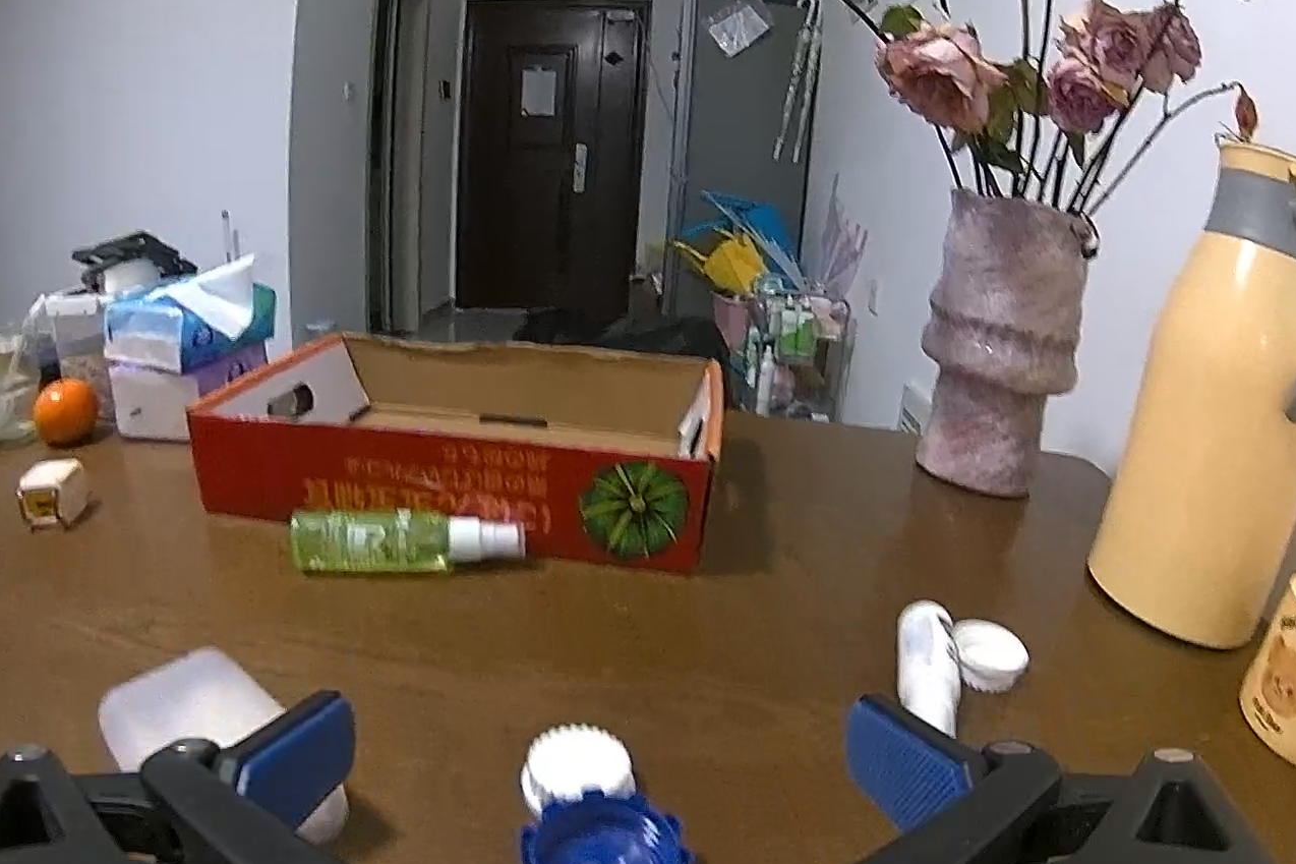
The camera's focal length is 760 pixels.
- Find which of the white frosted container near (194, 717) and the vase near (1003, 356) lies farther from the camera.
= vase
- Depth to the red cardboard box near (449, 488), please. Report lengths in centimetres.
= 42.4
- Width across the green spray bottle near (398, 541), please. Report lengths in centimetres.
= 3.5
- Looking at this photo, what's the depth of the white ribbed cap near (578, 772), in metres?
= 0.262
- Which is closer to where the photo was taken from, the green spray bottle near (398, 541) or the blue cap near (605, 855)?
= blue cap
